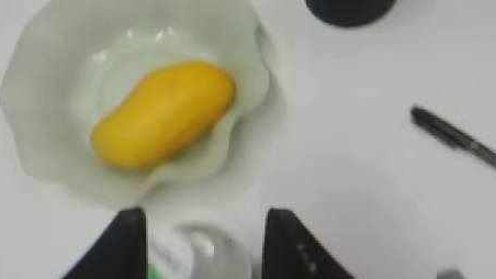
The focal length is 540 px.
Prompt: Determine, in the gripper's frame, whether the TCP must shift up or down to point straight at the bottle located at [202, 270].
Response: down

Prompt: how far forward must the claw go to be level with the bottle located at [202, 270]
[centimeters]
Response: 10.2

